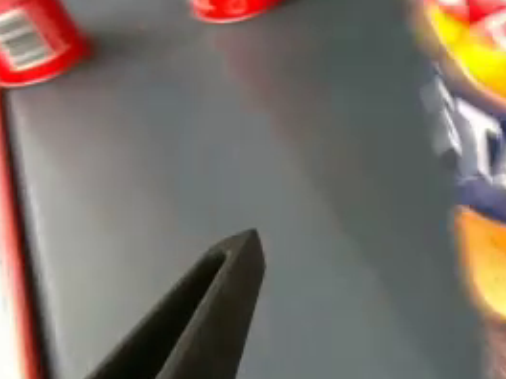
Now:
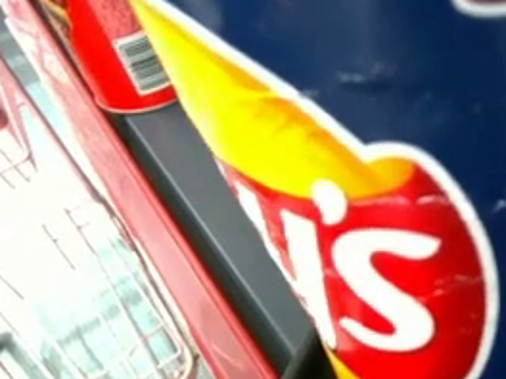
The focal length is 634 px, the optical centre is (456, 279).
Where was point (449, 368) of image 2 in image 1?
moved
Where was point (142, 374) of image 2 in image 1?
hidden
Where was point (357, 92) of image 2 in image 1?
moved
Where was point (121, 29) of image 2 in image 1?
out of view
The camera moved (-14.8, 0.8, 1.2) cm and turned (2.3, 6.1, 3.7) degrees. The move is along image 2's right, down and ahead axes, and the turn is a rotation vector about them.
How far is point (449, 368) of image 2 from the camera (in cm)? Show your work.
Match in image 1: it moved, so can't triangulate
Estimated depth ~ 6.5 cm
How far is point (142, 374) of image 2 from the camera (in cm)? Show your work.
Match in image 1: hidden, so can't triangulate
Estimated depth ~ 132.2 cm
